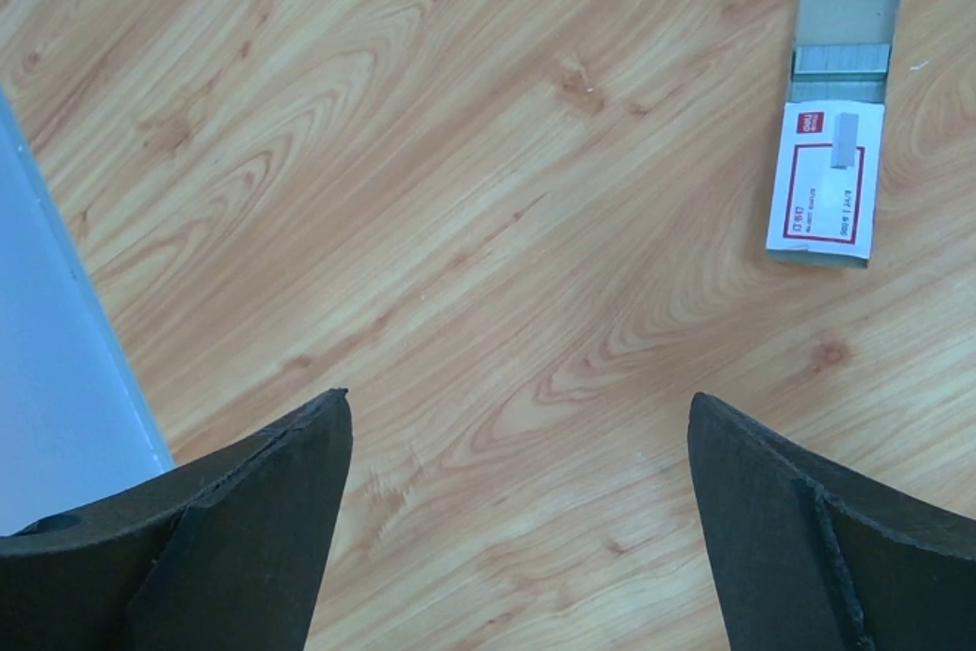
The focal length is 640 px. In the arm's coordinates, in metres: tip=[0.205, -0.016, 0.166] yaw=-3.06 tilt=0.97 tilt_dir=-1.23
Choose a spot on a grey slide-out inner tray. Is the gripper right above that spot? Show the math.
Grey slide-out inner tray: pixel (22, 436)
Spot straight below the gripper: (636, 380)
Offset right in the image: about -0.362 m
Offset up in the image: about -0.042 m
Image right, in the arm's axes = (cos(yaw), sin(yaw)) = (cos(-3.06), sin(-3.06)) = (-0.997, -0.082)
Image up, in the arm's axes = (-sin(yaw), cos(yaw)) = (0.082, -0.997)
Move = offset right * image right + offset up * image up = -0.362 * (-0.997, -0.082) + (-0.042) * (0.082, -0.997) = (0.357, 0.072) m
Goal = tip + move = (0.205, -0.016) + (0.357, 0.072) = (0.562, 0.056) m
Length of the move = sqrt(0.357^2 + 0.072^2) = 0.364 m
Lined up (within 0.02 m)? 0.364 >= 0.02, so no
